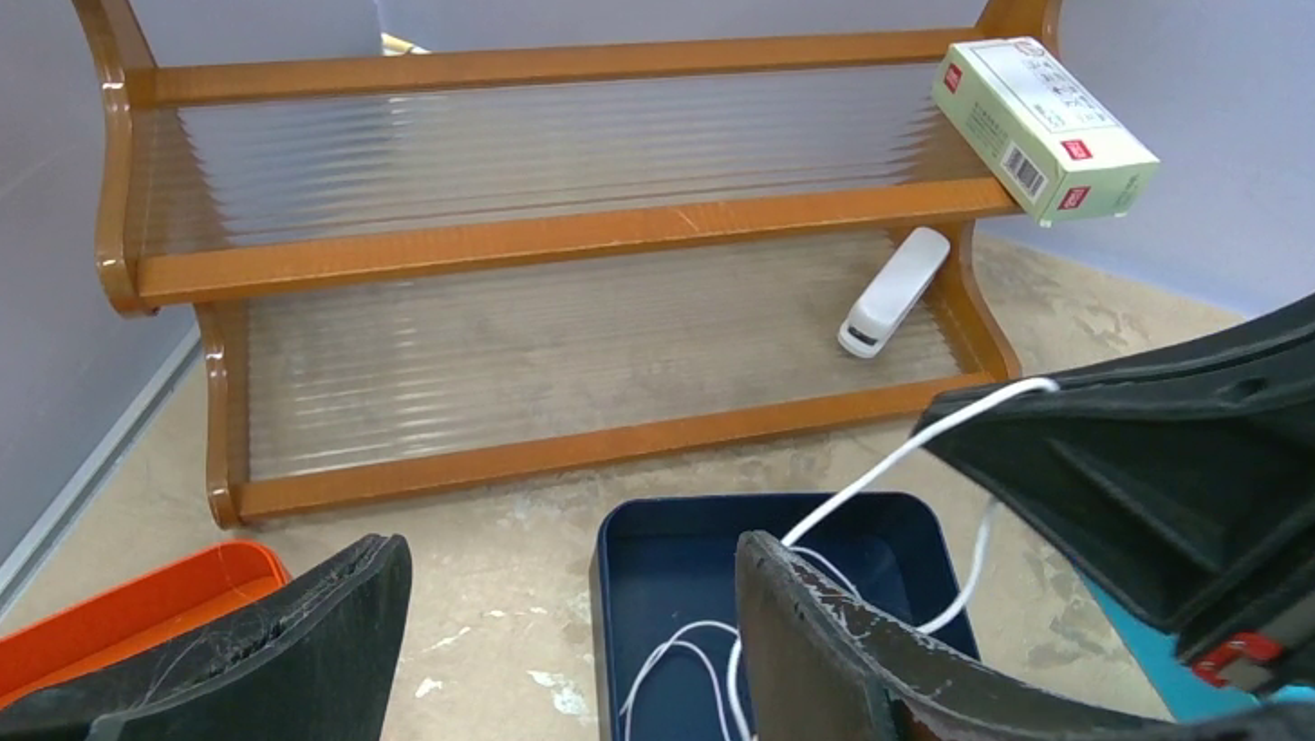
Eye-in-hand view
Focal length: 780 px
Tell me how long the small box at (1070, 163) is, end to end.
The length of the small box at (1070, 163) is about 123 mm.

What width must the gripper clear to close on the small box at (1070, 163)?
The real width of the small box at (1070, 163) is roughly 63 mm.

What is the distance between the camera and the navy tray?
The estimated depth of the navy tray from the camera is 438 mm.

